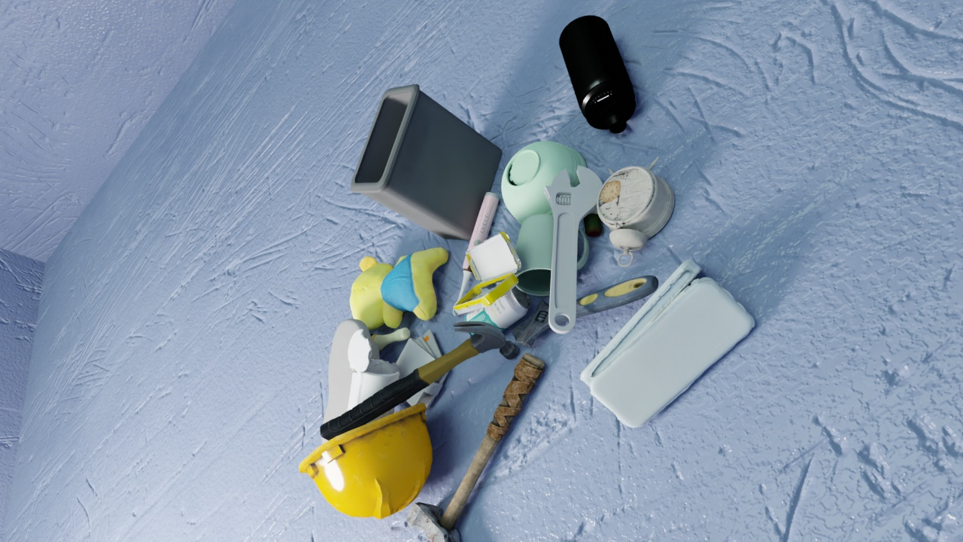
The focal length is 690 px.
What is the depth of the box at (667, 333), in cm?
86.0
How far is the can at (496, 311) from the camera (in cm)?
107.6
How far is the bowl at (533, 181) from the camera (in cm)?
110.9
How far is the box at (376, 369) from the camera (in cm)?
113.5
